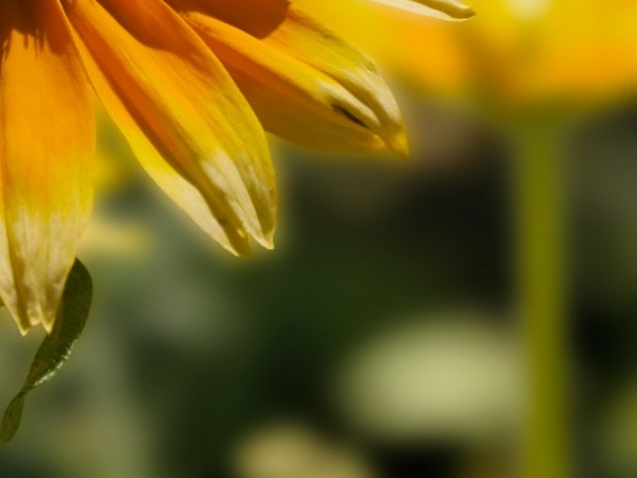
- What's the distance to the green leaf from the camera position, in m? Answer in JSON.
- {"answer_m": 0.262}
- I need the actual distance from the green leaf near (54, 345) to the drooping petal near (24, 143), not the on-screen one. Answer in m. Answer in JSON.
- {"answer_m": 0.022}
